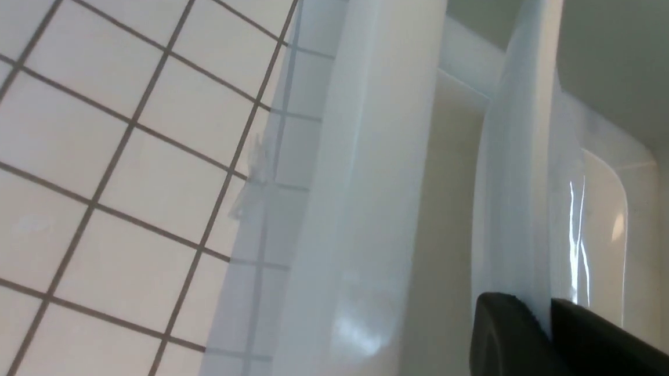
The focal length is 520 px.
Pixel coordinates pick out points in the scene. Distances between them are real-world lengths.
| the spot at (96, 325) → the spot at (148, 195) length | 5.5 cm |
| which farther the spot at (271, 320) vs the spot at (610, 207) | the spot at (610, 207) |
| the spot at (148, 195) distance from viewpoint | 21.9 cm |
| depth at the spot at (630, 299) | 38.7 cm |
| the spot at (54, 113) z distance from camera | 20.6 cm |
| the spot at (96, 325) vs the spot at (138, 16) closest | the spot at (96, 325) |
| true distance the spot at (271, 320) to the spot at (610, 207) | 30.2 cm |
| Euclidean the spot at (54, 113)–the spot at (630, 299) | 39.0 cm |
